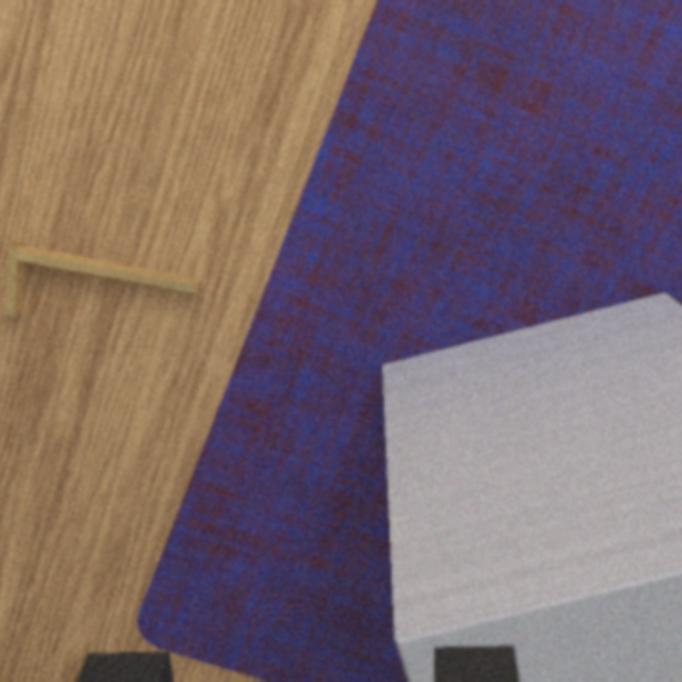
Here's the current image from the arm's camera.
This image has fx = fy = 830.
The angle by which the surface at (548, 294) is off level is 0°.
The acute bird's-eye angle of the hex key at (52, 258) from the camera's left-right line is 10°.
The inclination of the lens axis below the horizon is 71°.
